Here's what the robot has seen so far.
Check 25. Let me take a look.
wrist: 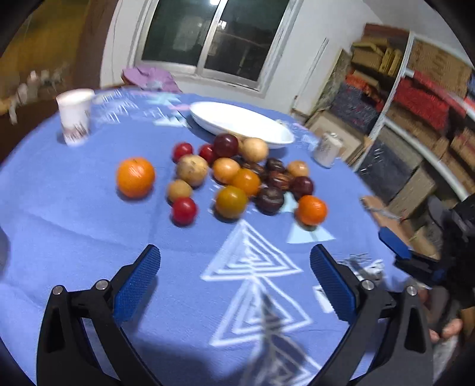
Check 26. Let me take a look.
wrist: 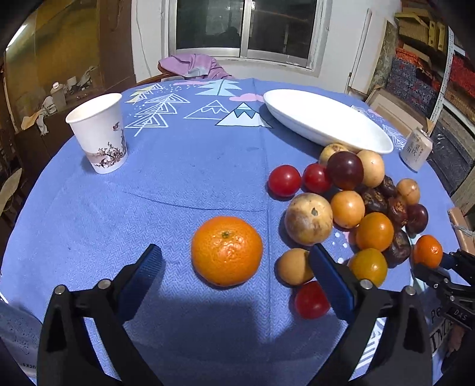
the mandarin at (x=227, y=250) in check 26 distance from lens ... 10.0 cm
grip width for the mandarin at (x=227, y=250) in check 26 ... 4.5 cm
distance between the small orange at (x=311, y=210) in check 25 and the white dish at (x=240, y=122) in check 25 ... 35.0 cm
